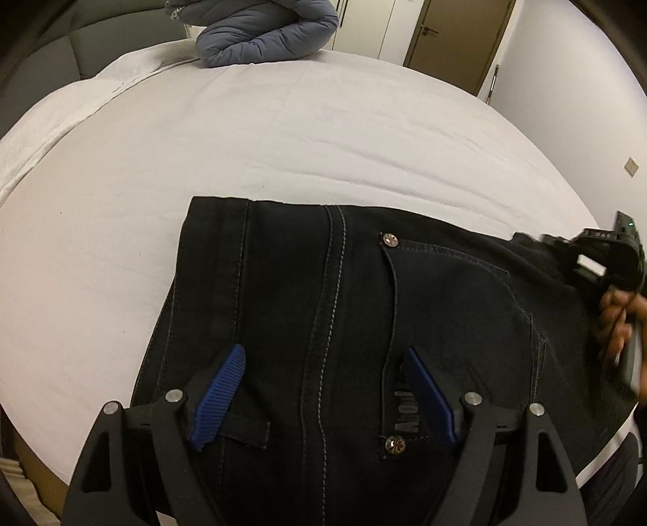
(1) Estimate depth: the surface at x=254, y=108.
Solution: The camera is 30.8 cm from the surface at x=254, y=108.
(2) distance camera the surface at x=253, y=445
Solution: 9.6 cm from the camera.
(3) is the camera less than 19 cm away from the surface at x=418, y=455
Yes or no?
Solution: yes
